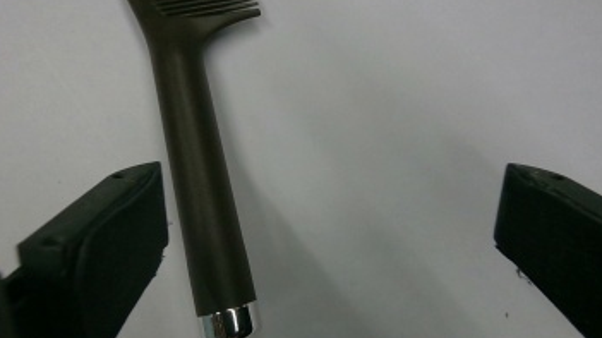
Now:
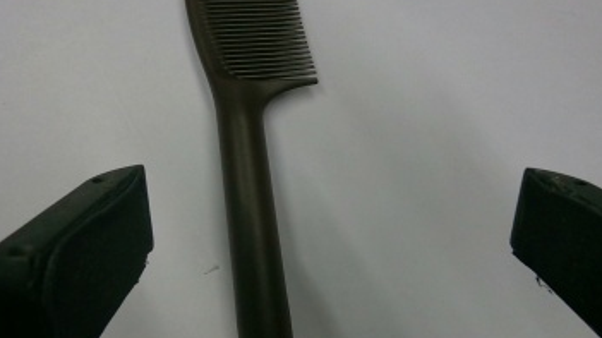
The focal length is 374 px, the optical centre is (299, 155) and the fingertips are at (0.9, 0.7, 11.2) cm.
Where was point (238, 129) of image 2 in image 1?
[174, 72]
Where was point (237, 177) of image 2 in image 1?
[176, 120]
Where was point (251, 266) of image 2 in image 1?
[198, 211]
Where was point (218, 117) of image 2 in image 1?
[152, 60]
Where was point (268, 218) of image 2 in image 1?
[214, 159]
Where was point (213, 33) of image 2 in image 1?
out of view
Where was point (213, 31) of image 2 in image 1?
out of view
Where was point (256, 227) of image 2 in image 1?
[200, 168]
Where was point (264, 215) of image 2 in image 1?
[210, 156]
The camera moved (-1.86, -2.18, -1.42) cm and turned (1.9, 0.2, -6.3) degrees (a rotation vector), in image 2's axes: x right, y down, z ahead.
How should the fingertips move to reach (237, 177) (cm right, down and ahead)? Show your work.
In image 1: (176, 120)
Lens distortion: small
Corrected for the turn = (176, 120) rotated by (-1.9, -0.2, 6.3) degrees = (179, 119)
Disparity in x = 179 - 237 = -58 px
Pixels from centre = 179 - 299 = -120 px
Depth = (focal length * move right - pixels from centre * move ahead) / disparity = (374 * (-1.86) - (-120) * (-1.42)) / (-58) = (-695.64 - 170.4) / (-58) = -866.04 / (-58) = 14.9 cm
Right of the camera = (x - centre x) * depth / focal length = (237 - 299) * 14.9 / 374 = -2.5 cm
Down from the camera = (y - centre y) * depth / focal length = (177 - 155) * 14.9 / 374 = 0.9 cm
From the fingertips = (right, down, depth) - fingertips = (-2.5, 0.9, 14.9) - (0.9, 0.7, 11.2) = (-3.4, 0.2, 3.7) cm
Between the fingers? no
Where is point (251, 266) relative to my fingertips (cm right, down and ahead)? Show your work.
In image 1: (198, 211)
Lens distortion: small
Corrected for the turn = (198, 211) rotated by (-1.9, -0.2, 6.3) degrees = (190, 212)
Disparity in x = 190 - 251 = -61 px
Pixels from centre = 190 - 299 = -109 px
Depth = (focal length * move right - pixels from centre * move ahead) / disparity = (374 * (-1.86) - (-109) * (-1.42)) / (-61) = (-695.64 - 154.78) / (-61) = -850.42 / (-61) = 13.9 cm
Right of the camera = (x - centre x) * depth / focal length = (251 - 299) * 13.9 / 374 = -1.8 cm
Down from the camera = (y - centre y) * depth / focal length = (266 - 155) * 13.9 / 374 = 4.1 cm
From the fingertips = (right, down, depth) - fingertips = (-1.8, 4.1, 13.9) - (0.9, 0.7, 11.2) = (-2.7, 3.4, 2.7) cm
Between the fingers? no
